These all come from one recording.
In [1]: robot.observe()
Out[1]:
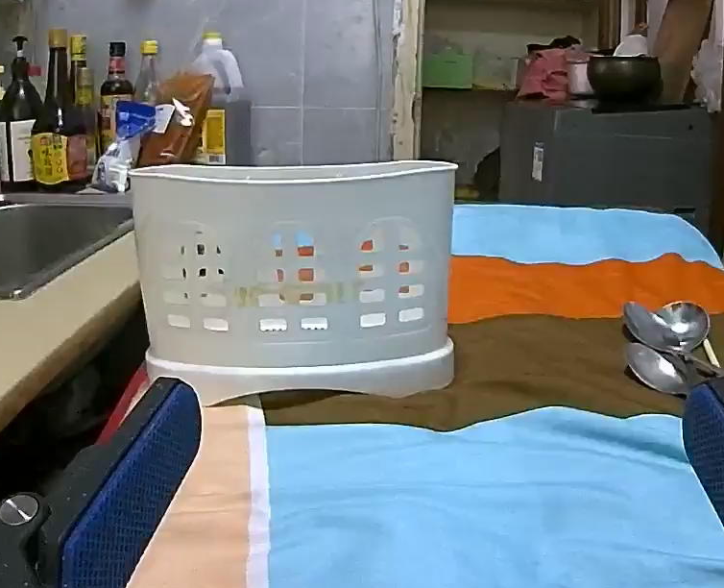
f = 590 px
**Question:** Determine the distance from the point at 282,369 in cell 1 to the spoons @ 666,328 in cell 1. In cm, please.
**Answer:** 26.5 centimetres

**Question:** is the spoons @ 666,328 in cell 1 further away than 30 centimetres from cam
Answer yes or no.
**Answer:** yes

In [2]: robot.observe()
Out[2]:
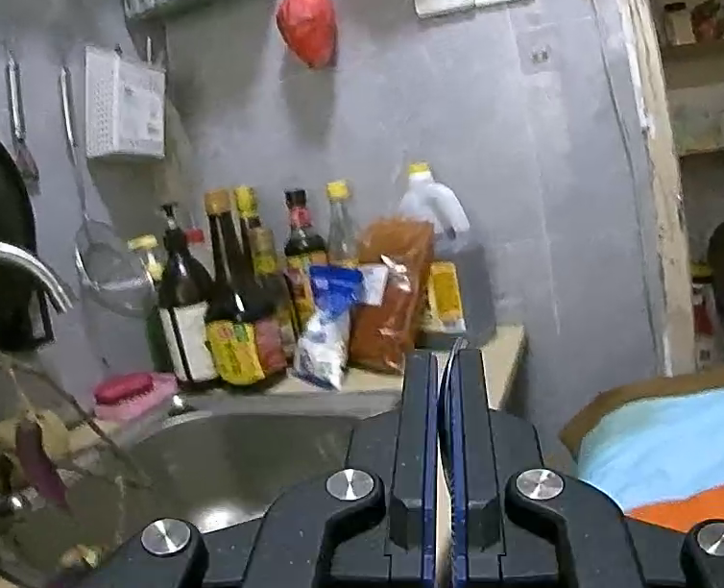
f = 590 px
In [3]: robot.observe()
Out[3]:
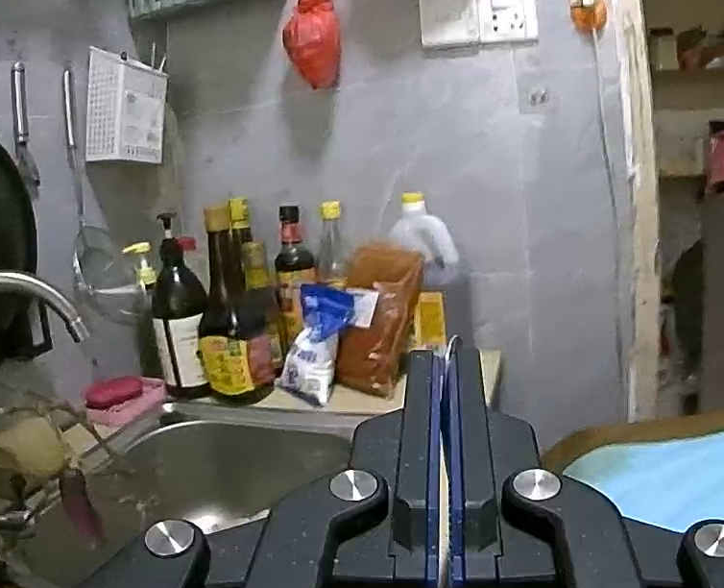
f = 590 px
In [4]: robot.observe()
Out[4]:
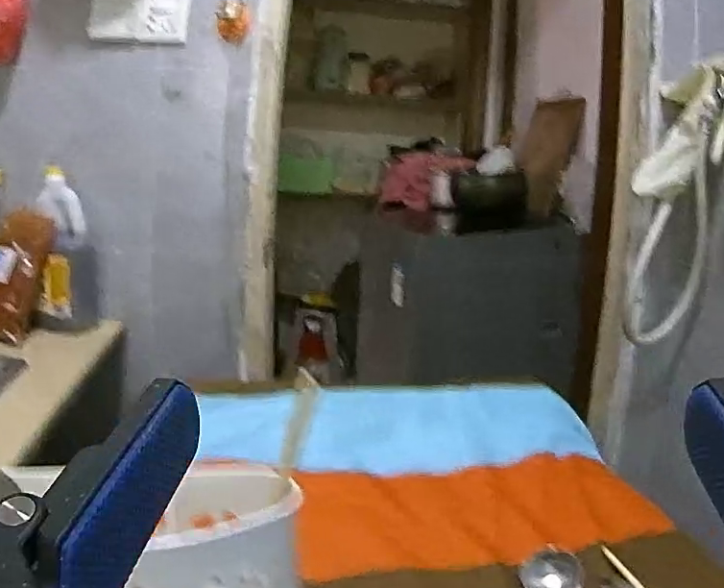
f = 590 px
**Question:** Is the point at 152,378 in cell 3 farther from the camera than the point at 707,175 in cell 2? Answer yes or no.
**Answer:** no

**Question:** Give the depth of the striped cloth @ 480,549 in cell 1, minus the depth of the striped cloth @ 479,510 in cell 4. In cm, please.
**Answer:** -28.3 centimetres

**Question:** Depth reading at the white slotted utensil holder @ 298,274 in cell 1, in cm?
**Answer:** 31.1 centimetres

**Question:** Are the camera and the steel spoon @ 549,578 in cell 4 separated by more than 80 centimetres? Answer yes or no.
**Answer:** no

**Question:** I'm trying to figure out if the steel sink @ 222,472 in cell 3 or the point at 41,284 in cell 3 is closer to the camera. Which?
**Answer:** the point at 41,284 in cell 3

